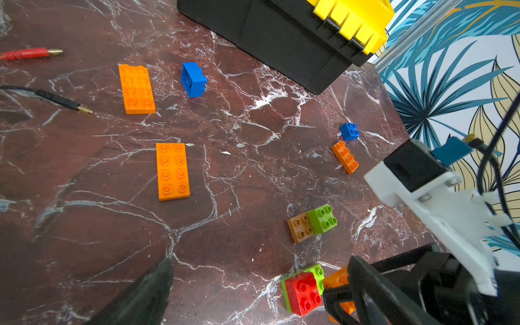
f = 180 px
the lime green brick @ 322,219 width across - 4 cm
